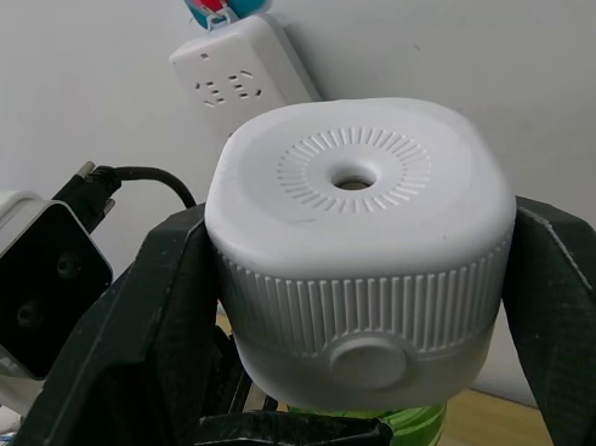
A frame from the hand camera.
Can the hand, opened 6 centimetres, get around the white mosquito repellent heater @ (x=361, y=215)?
Yes.
